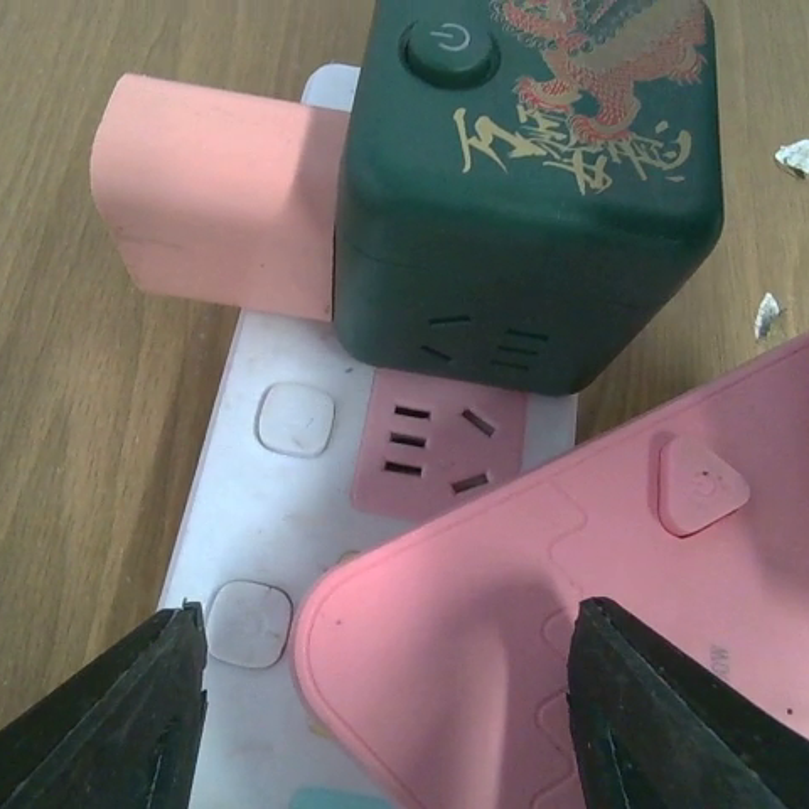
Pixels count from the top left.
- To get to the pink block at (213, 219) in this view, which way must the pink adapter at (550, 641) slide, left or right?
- Left.
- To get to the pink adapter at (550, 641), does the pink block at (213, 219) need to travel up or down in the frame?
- Down.
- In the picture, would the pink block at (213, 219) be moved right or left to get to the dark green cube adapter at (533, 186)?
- Right.
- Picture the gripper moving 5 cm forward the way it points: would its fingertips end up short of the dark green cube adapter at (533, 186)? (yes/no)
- No.
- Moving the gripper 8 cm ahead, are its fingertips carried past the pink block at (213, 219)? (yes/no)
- Yes.
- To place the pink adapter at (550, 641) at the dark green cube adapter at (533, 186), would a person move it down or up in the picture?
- Up.
